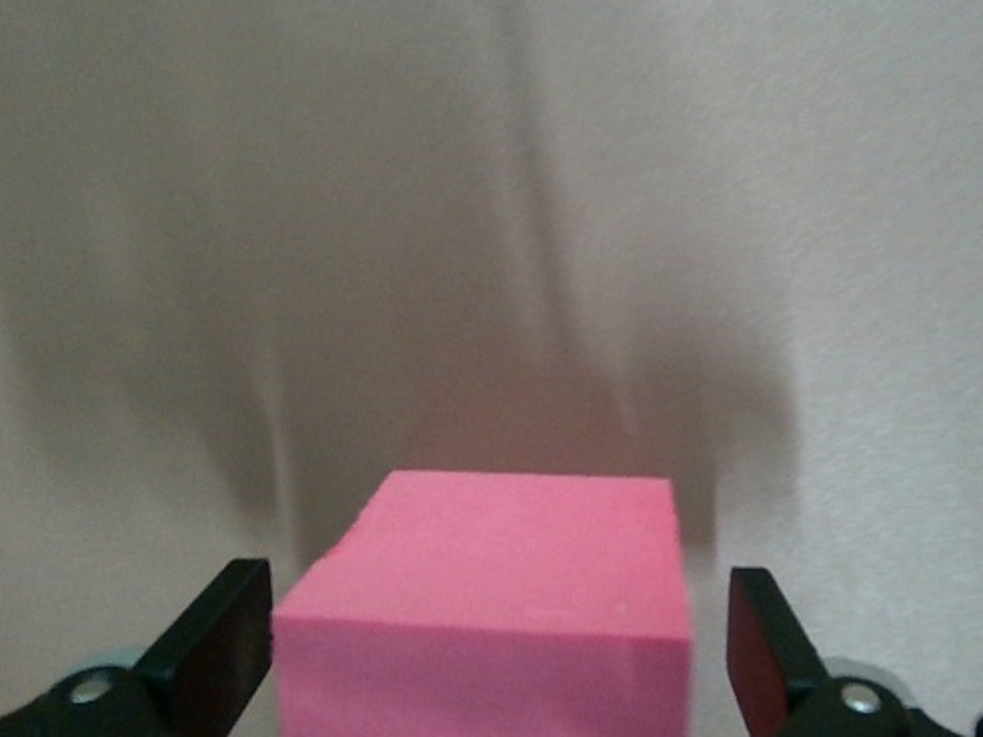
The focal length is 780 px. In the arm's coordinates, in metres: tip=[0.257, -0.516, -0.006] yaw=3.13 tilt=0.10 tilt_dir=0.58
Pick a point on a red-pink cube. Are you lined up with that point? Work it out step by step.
Red-pink cube: pixel (485, 623)
Going straight down, the gripper lands at: (504, 597)
Error right in the picture ≈ 0.006 m (as if seen from straight overhead; perspective puts the point's pixel left of the landing spot)
Error up in the picture ≈ 0.027 m (as if seen from straight overhead; perspective puts the point's pixel below the landing spot)
Picture right, in the arm's axes = (cos(yaw), sin(yaw)) = (cos(3.13), sin(3.13)) = (-1.000, 0.012)
Picture up, in the arm's axes = (-sin(yaw), cos(yaw)) = (-0.012, -1.000)
Move = error right * picture right + error up * picture up = 0.006 * (-1.000, 0.012) + 0.027 * (-0.012, -1.000) = (-0.006, -0.027) m
Goal = tip + move = (0.257, -0.516) + (-0.006, -0.027) = (0.251, -0.543) m
Length of the move = sqrt((-0.006)^2 + (-0.027)^2) = 0.028 m
Lined up (within 0.02 m)? 0.028 >= 0.02, so no
